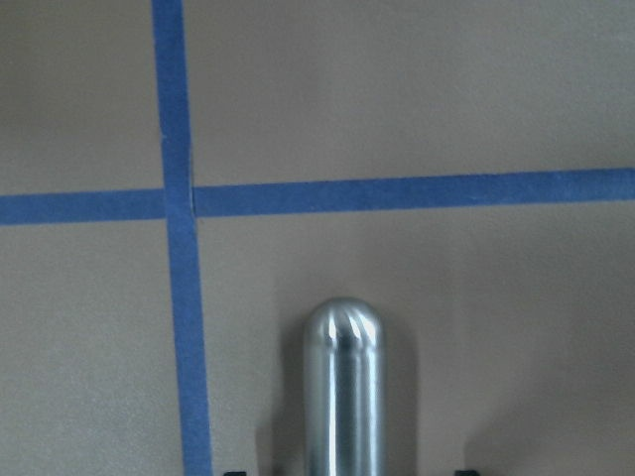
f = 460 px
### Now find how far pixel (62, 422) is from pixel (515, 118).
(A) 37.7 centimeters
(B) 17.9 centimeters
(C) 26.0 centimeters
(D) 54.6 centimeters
(B)

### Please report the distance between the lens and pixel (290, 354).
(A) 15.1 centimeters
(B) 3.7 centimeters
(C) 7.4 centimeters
(A)

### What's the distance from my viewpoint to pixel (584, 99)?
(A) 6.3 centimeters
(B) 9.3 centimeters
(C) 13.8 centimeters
(C)

